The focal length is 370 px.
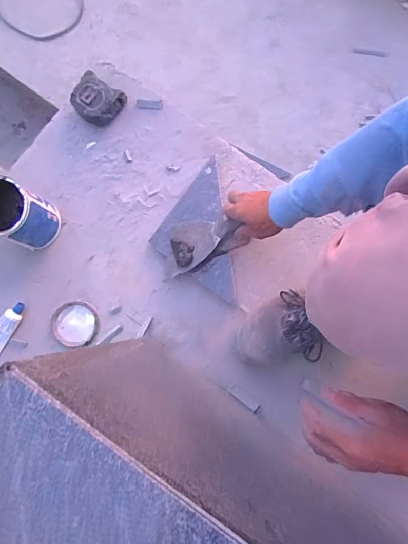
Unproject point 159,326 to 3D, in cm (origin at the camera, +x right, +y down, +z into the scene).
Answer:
(-8.2, 10.7, 71.7)

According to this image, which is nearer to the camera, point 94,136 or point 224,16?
point 94,136

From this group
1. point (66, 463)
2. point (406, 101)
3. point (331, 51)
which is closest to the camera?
point (66, 463)

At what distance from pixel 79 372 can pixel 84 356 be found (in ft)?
0.15

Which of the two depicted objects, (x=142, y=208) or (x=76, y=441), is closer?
(x=76, y=441)

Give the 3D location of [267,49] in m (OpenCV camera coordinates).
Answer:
(0.250, -0.836, 1.438)

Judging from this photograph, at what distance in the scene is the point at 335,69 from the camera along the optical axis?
1.39m

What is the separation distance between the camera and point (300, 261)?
2.356 ft

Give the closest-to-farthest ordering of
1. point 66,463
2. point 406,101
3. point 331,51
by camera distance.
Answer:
point 66,463, point 406,101, point 331,51

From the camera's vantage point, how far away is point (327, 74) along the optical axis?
1.39 m

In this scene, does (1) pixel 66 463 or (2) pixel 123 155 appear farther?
(2) pixel 123 155

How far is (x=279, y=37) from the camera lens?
144.5 centimetres

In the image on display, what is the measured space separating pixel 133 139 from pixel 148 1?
1.11 m

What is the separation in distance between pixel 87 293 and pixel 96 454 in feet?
1.68

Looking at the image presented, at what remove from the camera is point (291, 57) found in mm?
1416

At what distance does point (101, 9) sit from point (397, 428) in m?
1.80

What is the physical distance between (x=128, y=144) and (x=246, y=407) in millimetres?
563

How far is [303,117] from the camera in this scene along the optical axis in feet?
4.52

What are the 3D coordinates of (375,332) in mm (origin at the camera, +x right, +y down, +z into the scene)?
(110, 39, 222)

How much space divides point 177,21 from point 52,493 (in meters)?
1.67

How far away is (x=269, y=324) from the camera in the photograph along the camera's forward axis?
632 millimetres

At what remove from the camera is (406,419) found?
34.7 centimetres

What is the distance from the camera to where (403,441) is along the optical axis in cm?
33.5
